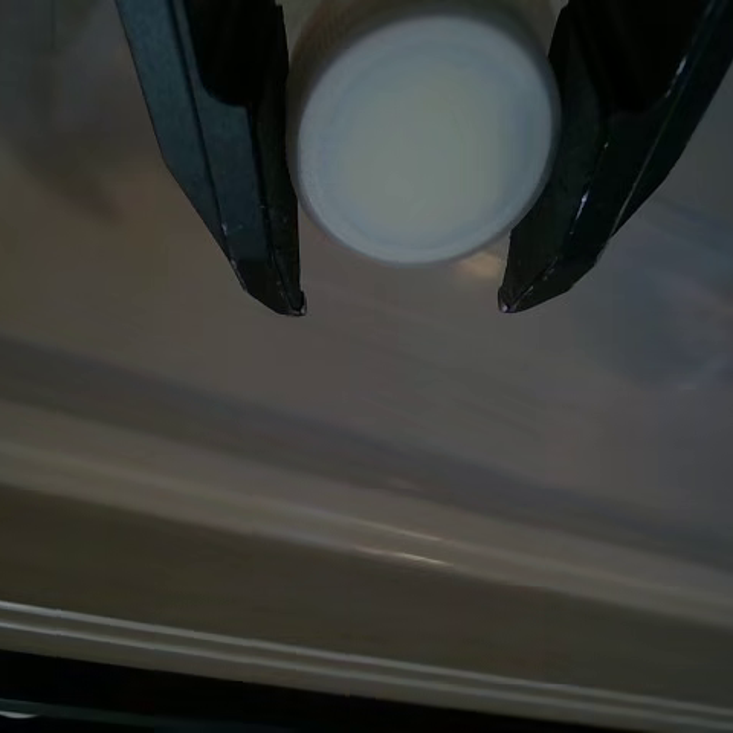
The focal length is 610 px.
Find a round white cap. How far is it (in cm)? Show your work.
Pixel: (425, 145)
Edges: (289, 132), (559, 132)
Size in pixels = 559 − 289 = 270 px
Physical size ≈ 3.3 cm
Depth = focal length × physical size / size in pixels = 610 × 3.3 / 270 = 7.5 cm
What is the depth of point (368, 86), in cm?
7.1
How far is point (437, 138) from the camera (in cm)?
7.4
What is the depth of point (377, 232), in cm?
8.1
